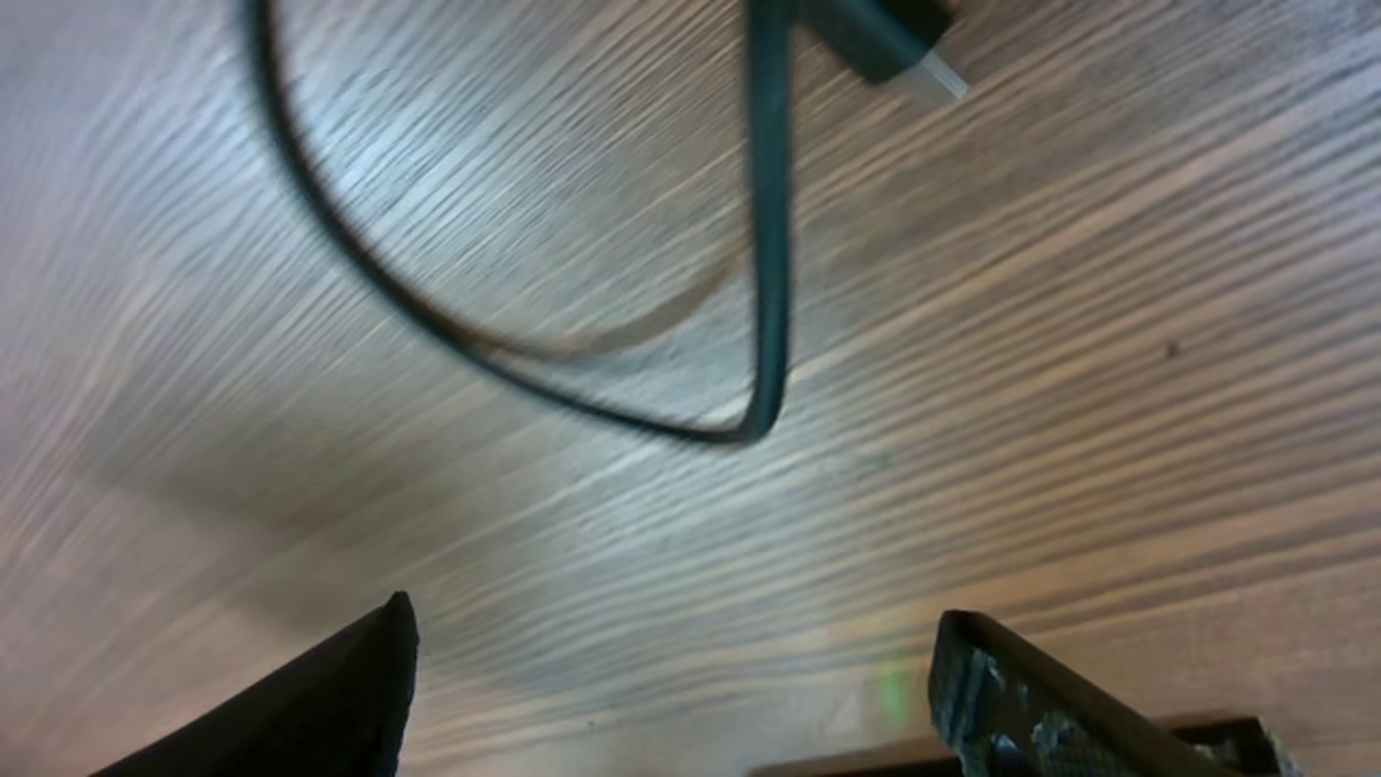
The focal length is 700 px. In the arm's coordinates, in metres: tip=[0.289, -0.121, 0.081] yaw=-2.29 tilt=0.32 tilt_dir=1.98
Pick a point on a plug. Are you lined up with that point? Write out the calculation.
Plug: pixel (879, 33)
Going straight down, the gripper lands at: (741, 280)
Error right in the picture ≈ 0.022 m
Error up in the picture ≈ 0.055 m
Picture right, in the arm's axes = (cos(yaw), sin(yaw)) = (cos(-2.29), sin(-2.29)) = (-0.659, -0.752)
Picture up, in the arm's axes = (-sin(yaw), cos(yaw)) = (0.752, -0.659)
Move = error right × picture right + error up × picture up = 0.022 × (-0.659, -0.752) + 0.055 × (0.752, -0.659) = (0.027, -0.053) m
New position = tip + move = (0.289, -0.121) + (0.027, -0.053) = (0.316, -0.174) m
Length of the move = √(0.027² + (-0.053)²) = 0.059 m
Lined up (within 0.02 m)? 0.059 ≥ 0.02, so no
